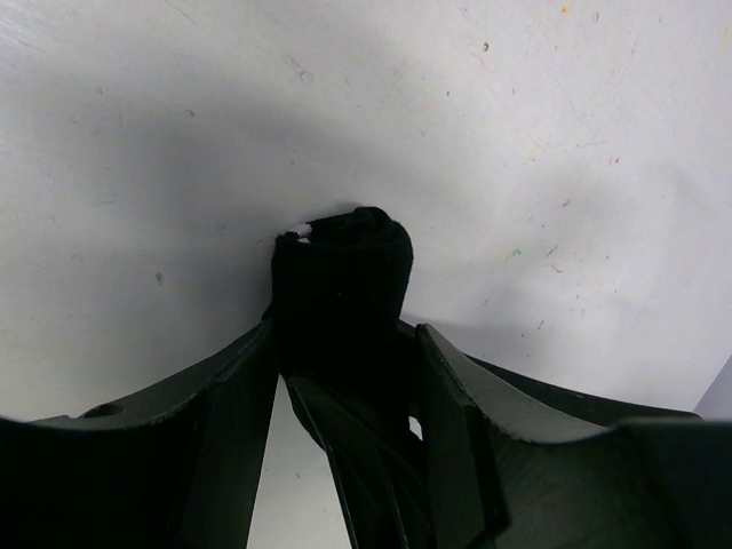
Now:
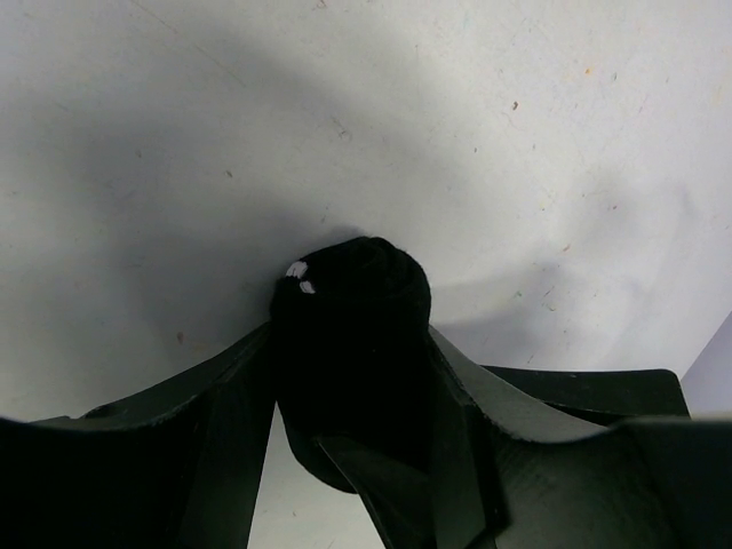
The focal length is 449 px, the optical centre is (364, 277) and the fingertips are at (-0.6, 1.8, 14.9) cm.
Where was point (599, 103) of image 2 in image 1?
[583, 45]
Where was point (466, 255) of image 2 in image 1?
[450, 206]
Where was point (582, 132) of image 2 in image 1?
[567, 76]
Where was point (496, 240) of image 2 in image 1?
[483, 192]
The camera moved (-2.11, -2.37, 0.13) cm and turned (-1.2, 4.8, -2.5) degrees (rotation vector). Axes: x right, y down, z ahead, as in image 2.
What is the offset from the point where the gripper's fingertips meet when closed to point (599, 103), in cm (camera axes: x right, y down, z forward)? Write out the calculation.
Match in image 1: (583, 45)
Lens distortion: small
With the camera's turn undone = (583, 45) rotated by (1.2, -4.8, 2.5) degrees = (550, 51)
Parallax in y = 51 − 103 = -52 px
Pixels from centre = 51 − 277 = -226 px
Depth = (focal length × move down − pixels from centre × move ahead) / parallax = (449 × (-2.37) − (-226) × 0.13) / (-52) = (-1064.13 − (-29.38)) / (-52) = -1034.75 / (-52) = 19.9 cm
Right of the camera ≈ 10.6 cm
Down from the camera ≈ -7.8 cm
Offset = (right, down, depth) − fingertips = (10.6, -7.8, 19.9) − (-0.6, 1.8, 14.9) = (11.2, -9.6, 5.0) cm
If I closed now, would that point be between the fingertips? no
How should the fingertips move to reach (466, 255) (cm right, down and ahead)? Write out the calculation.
Match in image 1: (450, 206)
Lens distortion: small
With the camera's turn undone = (450, 206) rotated by (1.2, -4.8, 2.5) degrees = (415, 200)
Parallax in y = 200 − 255 = -55 px
Pixels from centre = 200 − 277 = -77 px
Depth = (focal length × move down − pixels from centre × move ahead) / parallax = (449 × (-2.37) − (-77) × 0.13) / (-55) = (-1064.13 − (-10.01)) / (-55) = -1054.12 / (-55) = 19.2 cm
Right of the camera = (x − centre x) × depth / focal length = (466 − 364) × 19.2 / 449 = 4.4 cm
Down from the camera = (y − centre y) × depth / focal length = (255 − 277) × 19.2 / 449 = -0.9 cm
Offset = (right, down, depth) − fingertips = (4.4, -0.9, 19.2) − (-0.6, 1.8, 14.9) = (5.0, -2.7, 4.3) cm
If I closed now, would that point be between the fingertips? no
